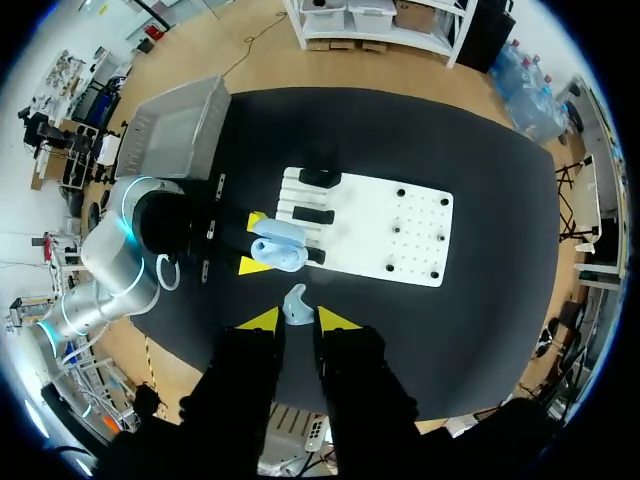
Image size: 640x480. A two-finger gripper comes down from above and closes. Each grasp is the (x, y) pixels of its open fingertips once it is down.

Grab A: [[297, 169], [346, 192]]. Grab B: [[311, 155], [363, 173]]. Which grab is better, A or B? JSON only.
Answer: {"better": "A", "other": "misses"}

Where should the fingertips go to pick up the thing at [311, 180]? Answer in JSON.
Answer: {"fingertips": [[318, 194], [324, 167]]}

